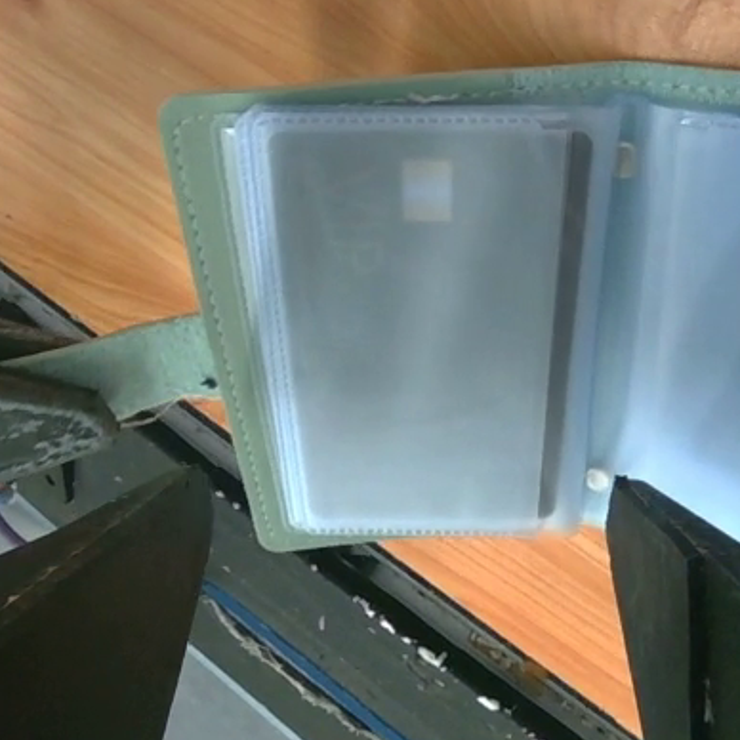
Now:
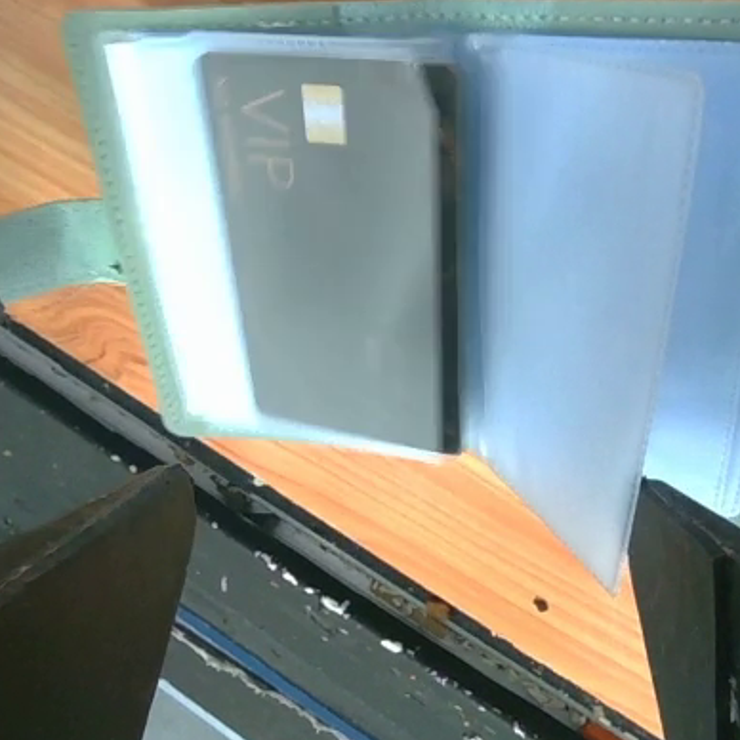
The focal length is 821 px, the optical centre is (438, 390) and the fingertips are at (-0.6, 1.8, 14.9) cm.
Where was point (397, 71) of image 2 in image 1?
[521, 143]
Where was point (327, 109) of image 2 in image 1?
[431, 185]
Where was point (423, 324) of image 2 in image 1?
[524, 400]
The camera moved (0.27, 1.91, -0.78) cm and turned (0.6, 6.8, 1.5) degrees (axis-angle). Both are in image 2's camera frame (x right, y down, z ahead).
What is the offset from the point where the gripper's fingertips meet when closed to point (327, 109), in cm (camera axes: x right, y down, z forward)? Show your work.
In image 1: (431, 185)
Lens distortion: small
Corrected for the turn = (431, 185) rotated by (-0.6, -6.8, -1.5) degrees = (328, 194)
Shift in y = 194 − 109 = 85 px
Pixels from centre = 194 − 390 = -196 px
Depth = (focal length × move down − pixels from centre × move ahead) ÷ shift = (821 × 1.91 − (-196) × (-0.78)) ÷ 85 = (1568.11 − 152.88) ÷ 85 = 1415.23 ÷ 85 = 16.6 cm
Right of the camera = (x − centre x) × depth ÷ focal length = (327 − 438) × 16.6 ÷ 821 = -2.2 cm
Down from the camera = (y − centre y) × depth ÷ focal length = (109 − 390) × 16.6 ÷ 821 = -5.7 cm
From the fingertips = (right, down, depth) − fingertips = (-2.2, -5.7, 16.6) − (-0.6, 1.8, 14.9) = (-1.6, -7.5, 1.7) cm
If I closed now, would that point be between the fingertips? no
